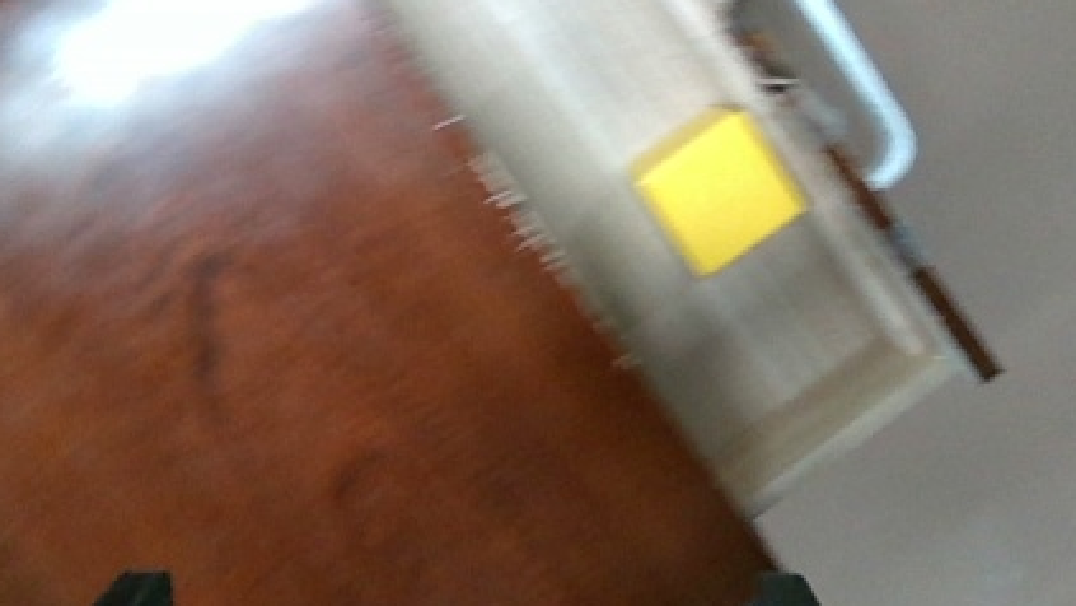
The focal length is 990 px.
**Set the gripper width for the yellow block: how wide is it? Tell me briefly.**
I'd put it at 5.1 centimeters.

